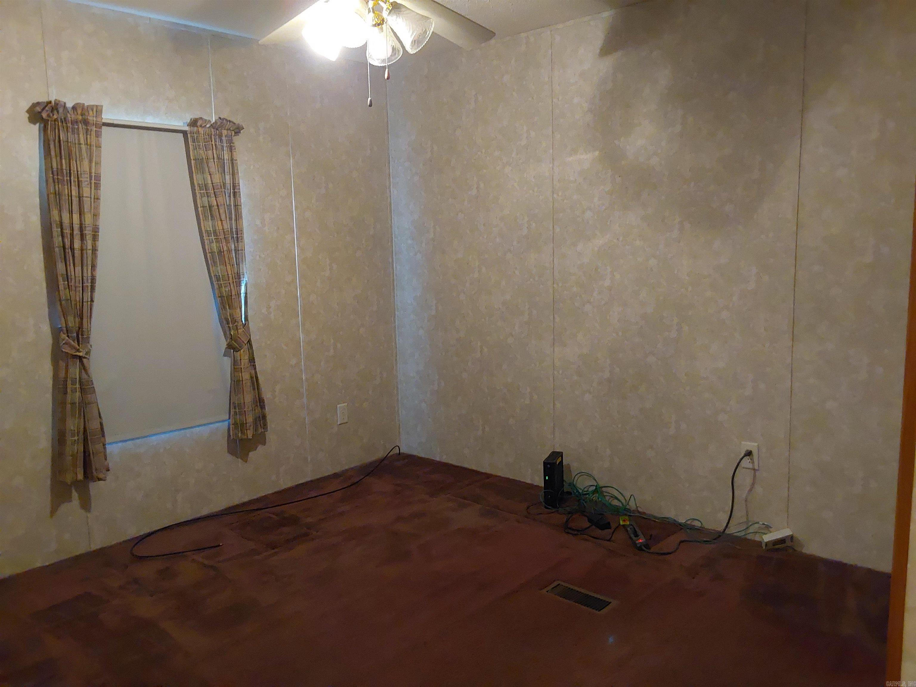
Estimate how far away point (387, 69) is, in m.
2.214
